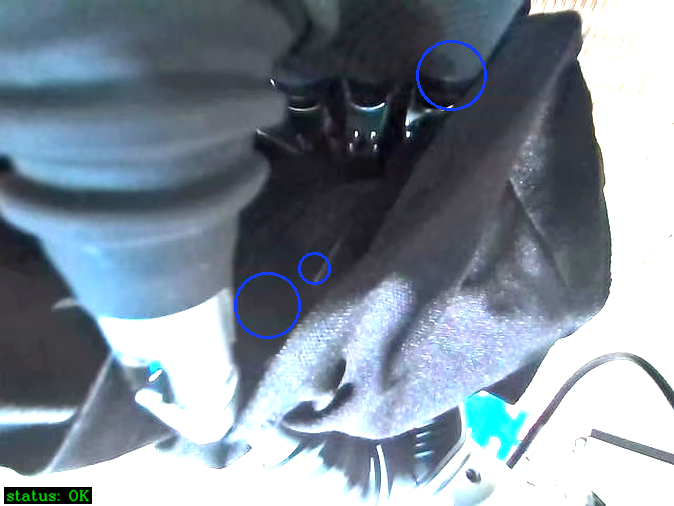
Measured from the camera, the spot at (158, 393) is 3 inches away.
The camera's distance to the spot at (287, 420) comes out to 4 inches.
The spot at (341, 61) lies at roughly 3 inches from the camera.
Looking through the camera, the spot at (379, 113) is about 4 inches away.
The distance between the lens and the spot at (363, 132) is 4 inches.
